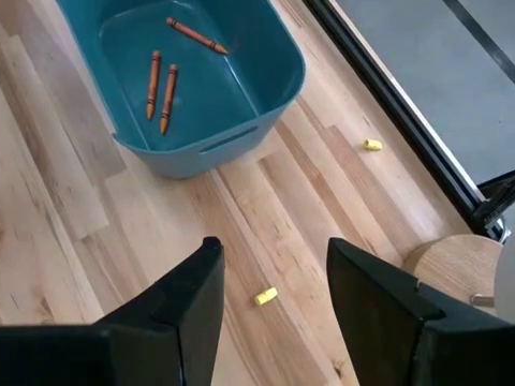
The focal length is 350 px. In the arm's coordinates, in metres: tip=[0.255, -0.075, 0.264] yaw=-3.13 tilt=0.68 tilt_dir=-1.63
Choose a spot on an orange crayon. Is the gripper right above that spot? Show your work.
Orange crayon: pixel (173, 23)
Spot straight below the gripper: (241, 292)
Error right in the picture ≈ -0.095 m
Error up in the picture ≈ 0.337 m
Picture right, in the arm's axes = (cos(yaw), sin(yaw)) = (cos(-3.13), sin(-3.13)) = (-1.000, -0.012)
Picture up, in the arm's axes = (-sin(yaw), cos(yaw)) = (0.012, -1.000)
Move = error right · picture right + error up · picture up = -0.095 · (-1.000, -0.012) + 0.337 · (0.012, -1.000) = (0.099, -0.336) m
Target = tip + move = (0.255, -0.075) + (0.099, -0.336) = (0.354, -0.411) m
Distance to move = √(0.099² + (-0.336)²) = 0.350 m
Lined up (within 0.02 m)? 0.350 ≥ 0.02, so no
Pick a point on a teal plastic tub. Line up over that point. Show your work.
Teal plastic tub: pixel (237, 87)
Spot straight below the gripper: (241, 292)
Error right in the picture ≈ -0.008 m
Error up in the picture ≈ 0.249 m
Picture right, in the arm's axes = (cos(yaw), sin(yaw)) = (cos(-3.13), sin(-3.13)) = (-1.000, -0.012)
Picture up, in the arm's axes = (-sin(yaw), cos(yaw)) = (0.012, -1.000)
Move = error right · picture right + error up · picture up = -0.008 · (-1.000, -0.012) + 0.249 · (0.012, -1.000) = (0.011, -0.249) m
Target = tip + move = (0.255, -0.075) + (0.011, -0.249) = (0.266, -0.324) m
Distance to move = √(0.011² + (-0.249)²) = 0.249 m
Lined up to begin with (within 0.02 m)? 0.249 ≥ 0.02, so no
